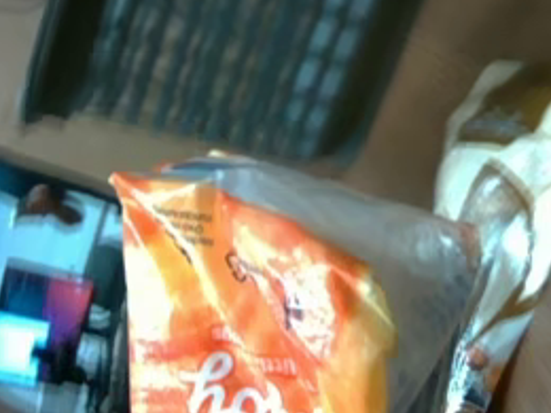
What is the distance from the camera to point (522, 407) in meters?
0.287

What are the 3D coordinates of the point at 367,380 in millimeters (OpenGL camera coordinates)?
(12, -23, -88)

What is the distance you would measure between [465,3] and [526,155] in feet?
0.750

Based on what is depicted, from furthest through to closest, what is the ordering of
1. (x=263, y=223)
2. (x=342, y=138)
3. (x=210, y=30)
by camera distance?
(x=342, y=138) → (x=210, y=30) → (x=263, y=223)

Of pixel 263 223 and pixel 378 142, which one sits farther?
pixel 378 142

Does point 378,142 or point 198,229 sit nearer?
point 198,229

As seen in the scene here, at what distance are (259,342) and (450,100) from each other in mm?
383

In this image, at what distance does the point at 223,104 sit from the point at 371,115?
0.131m

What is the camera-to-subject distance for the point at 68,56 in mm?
552

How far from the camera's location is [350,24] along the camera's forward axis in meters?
0.581

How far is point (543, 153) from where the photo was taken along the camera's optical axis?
11.68 inches

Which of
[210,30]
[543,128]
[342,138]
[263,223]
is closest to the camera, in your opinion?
[263,223]

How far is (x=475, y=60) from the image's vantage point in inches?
17.54

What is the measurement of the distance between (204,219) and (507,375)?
0.236 m

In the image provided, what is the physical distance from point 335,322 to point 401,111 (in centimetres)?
47.1

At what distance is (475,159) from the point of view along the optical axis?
1.111ft

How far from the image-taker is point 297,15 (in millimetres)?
570

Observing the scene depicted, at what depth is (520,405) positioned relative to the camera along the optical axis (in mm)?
289

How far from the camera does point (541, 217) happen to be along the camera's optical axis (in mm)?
298

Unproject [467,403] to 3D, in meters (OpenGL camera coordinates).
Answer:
(0.090, -0.093, -0.312)

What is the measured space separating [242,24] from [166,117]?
0.324 ft

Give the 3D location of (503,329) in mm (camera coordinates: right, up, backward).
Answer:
(105, -57, -306)

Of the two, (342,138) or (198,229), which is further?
(342,138)
